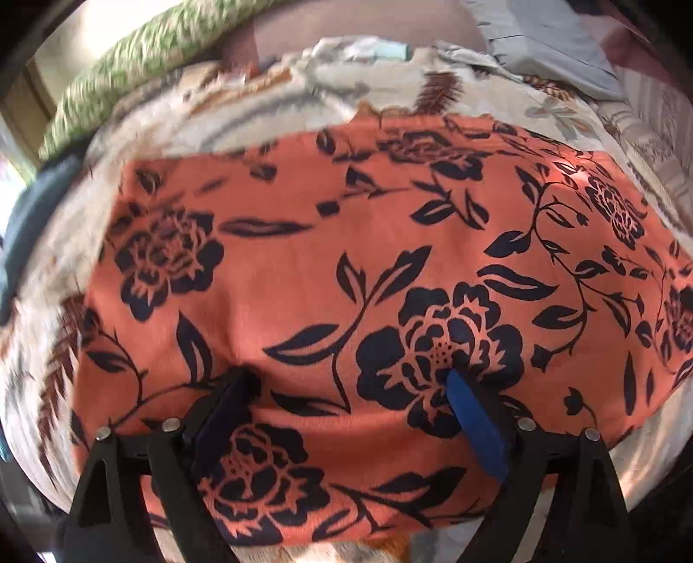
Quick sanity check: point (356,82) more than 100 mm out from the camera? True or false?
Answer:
true
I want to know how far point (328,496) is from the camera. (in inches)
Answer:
2.9 in from the camera.
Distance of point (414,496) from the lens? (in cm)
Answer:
7.3 cm from the camera.
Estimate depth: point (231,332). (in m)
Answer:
0.106 m, roughly.
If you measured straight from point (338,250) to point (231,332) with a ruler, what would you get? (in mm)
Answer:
Around 60 mm.
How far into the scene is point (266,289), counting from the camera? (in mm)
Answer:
Its depth is about 113 mm.
